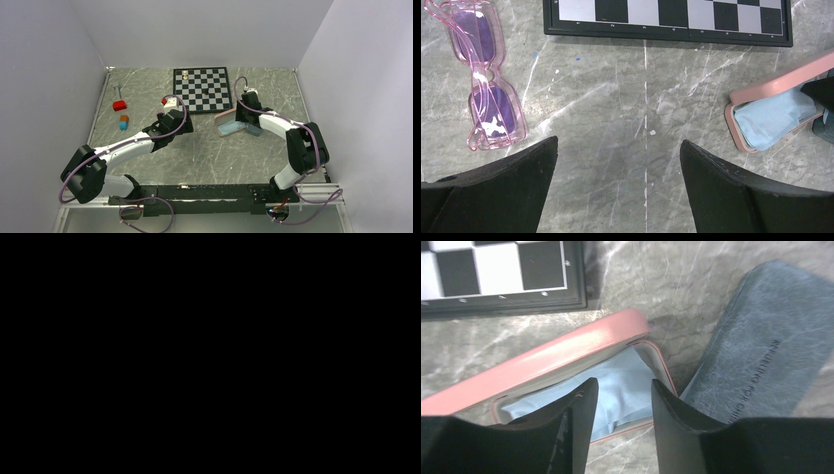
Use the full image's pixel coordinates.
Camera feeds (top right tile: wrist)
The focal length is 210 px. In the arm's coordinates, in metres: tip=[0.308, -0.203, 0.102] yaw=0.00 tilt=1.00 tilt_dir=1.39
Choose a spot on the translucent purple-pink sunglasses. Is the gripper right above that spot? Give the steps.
Translucent purple-pink sunglasses: pixel (493, 104)
Spot straight below the gripper: (599, 140)
Offset right in the image ≈ -0.107 m
Offset up in the image ≈ 0.035 m
Image right, in the arm's axes = (cos(yaw), sin(yaw)) = (cos(0.00), sin(0.00)) = (1.000, 0.000)
Image up, in the arm's axes = (-sin(yaw), cos(yaw)) = (0.000, 1.000)
Move = offset right × image right + offset up × image up = -0.107 × (1.000, 0.000) + 0.035 × (0.000, 1.000) = (-0.107, 0.035) m
Target = tip + move = (0.308, -0.203) + (-0.107, 0.035) = (0.201, -0.168) m
Length of the move = √((-0.107)² + 0.035²) = 0.113 m
Lined up (within 0.02 m)? 0.113 ≥ 0.02, so no
